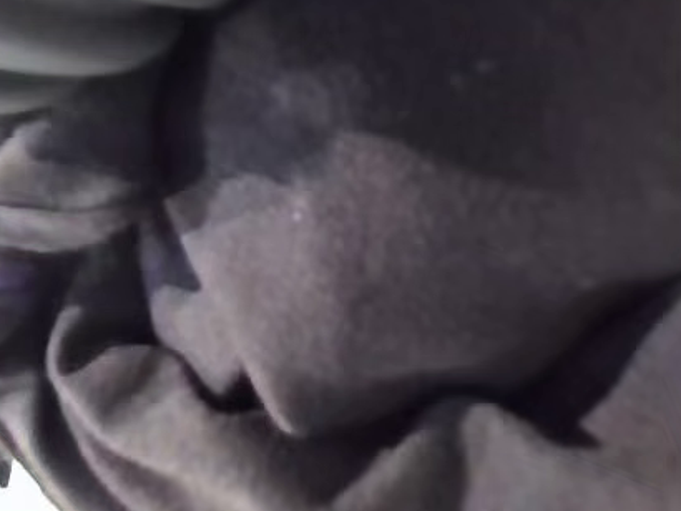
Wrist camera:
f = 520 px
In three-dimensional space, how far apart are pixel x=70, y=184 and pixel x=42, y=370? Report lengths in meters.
About 0.032 meters
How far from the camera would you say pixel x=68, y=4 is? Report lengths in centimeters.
About 5.3 centimeters
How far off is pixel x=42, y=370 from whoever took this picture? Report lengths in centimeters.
About 7.9 centimeters
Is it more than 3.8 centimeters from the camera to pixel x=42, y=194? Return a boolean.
True
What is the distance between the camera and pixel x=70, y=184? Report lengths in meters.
About 0.066 meters
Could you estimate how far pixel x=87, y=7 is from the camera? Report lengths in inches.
About 2.1 inches
